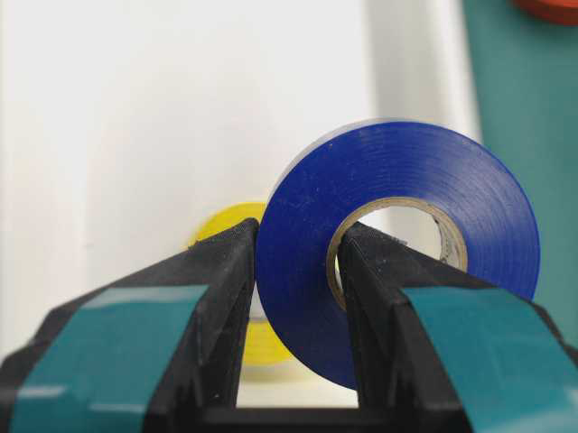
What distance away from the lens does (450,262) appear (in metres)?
0.140

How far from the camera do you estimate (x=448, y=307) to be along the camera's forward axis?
0.274 ft

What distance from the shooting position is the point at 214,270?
0.343 feet

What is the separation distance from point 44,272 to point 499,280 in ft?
0.762

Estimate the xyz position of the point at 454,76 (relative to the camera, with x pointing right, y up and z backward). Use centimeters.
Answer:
(7.2, 5.6, -23.6)

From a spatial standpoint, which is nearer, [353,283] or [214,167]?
[353,283]

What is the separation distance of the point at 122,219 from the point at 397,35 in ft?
0.552

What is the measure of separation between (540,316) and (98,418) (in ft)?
0.195

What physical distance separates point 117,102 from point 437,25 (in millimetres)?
171

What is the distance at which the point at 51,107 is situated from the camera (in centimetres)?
30.7

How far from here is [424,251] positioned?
26.6cm

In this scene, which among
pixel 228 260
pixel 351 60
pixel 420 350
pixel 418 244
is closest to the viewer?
pixel 420 350

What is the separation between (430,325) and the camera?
0.080 m

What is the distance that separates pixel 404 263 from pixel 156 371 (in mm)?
52

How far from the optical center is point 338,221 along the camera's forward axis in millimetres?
133

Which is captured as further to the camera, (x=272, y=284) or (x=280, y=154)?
(x=280, y=154)

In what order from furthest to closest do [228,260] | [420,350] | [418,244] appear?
[418,244]
[228,260]
[420,350]

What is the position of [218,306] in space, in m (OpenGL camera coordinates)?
(-0.010, -0.016, -0.097)

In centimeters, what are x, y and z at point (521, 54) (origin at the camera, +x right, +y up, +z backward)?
(11.5, 7.5, -27.2)

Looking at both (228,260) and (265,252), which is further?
(265,252)

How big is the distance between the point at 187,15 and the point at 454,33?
146 mm

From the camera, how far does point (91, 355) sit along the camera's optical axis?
0.074 metres

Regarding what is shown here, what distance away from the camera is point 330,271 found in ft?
0.446
